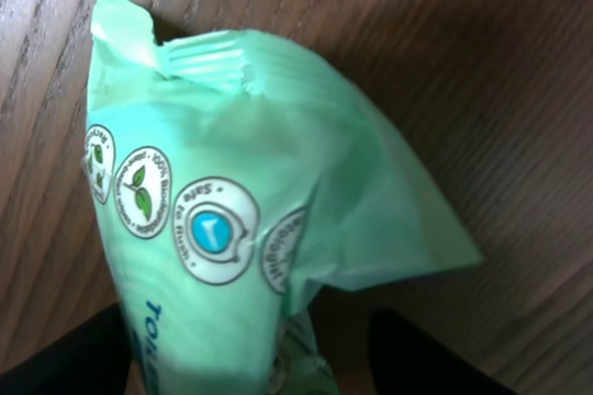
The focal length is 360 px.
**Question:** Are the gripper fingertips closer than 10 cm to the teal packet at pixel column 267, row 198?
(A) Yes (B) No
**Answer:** (A) Yes

